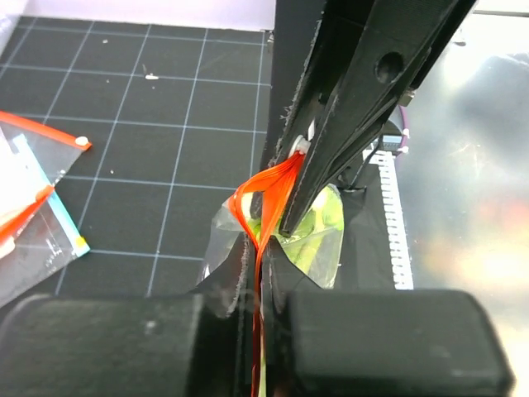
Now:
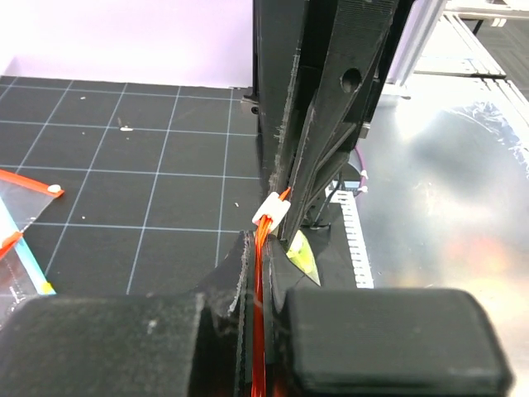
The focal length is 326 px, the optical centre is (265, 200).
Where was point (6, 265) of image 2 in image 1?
[41, 217]
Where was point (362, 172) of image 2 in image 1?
[404, 131]
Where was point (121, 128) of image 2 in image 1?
[147, 76]
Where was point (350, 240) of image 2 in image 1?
[387, 204]
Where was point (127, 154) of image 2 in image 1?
[153, 105]
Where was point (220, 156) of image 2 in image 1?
[250, 109]
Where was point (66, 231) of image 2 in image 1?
[96, 185]
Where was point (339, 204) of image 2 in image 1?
[376, 166]
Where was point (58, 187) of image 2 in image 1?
[85, 139]
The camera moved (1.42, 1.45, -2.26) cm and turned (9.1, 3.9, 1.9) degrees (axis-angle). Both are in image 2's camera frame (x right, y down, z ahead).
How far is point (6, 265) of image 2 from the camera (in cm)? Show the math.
In image 1: (41, 217)
Lens distortion: small
Without the rotation = (41, 217) rotated by (-9.1, -3.9, -1.9) degrees = (2, 281)
Shift in y = 281 - 265 = 16 px
Pixels from centre = 281 - 200 = 81 px
Depth = (focal length · move down - pixels from centre · move ahead) / shift = (326 · 1.45 - 81 · (-2.26)) / 16 = (472.7 - (-183.06)) / 16 = 655.76 / 16 = 41.0 cm
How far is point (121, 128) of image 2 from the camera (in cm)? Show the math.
In image 1: (147, 76)
Lens distortion: small
Without the rotation = (147, 76) rotated by (-9.1, -3.9, -1.9) degrees = (124, 134)
Shift in y = 134 - 128 = 6 px, too small to triangulate
Depth ≈ 58.3 cm
